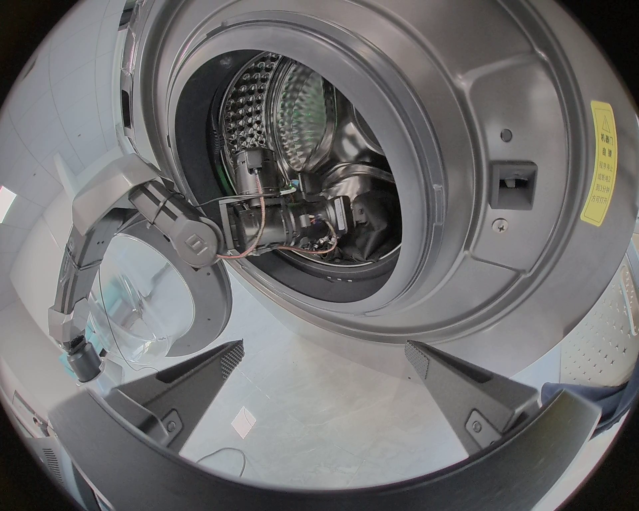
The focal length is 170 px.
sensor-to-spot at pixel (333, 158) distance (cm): 37.1
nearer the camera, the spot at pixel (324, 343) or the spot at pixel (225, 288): spot at pixel (225, 288)
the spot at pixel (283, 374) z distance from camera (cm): 48.4
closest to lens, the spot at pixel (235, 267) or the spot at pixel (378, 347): spot at pixel (378, 347)
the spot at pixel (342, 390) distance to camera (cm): 38.7
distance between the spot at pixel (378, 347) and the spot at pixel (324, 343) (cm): 22.2
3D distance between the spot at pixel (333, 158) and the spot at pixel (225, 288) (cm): 38.1
